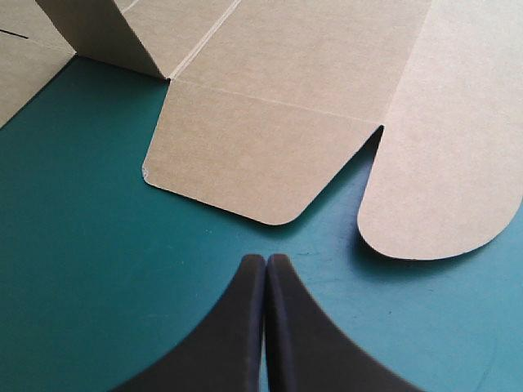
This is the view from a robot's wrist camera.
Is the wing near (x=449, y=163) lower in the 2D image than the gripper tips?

no

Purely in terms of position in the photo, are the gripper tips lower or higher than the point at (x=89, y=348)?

higher

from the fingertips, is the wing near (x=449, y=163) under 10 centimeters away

no

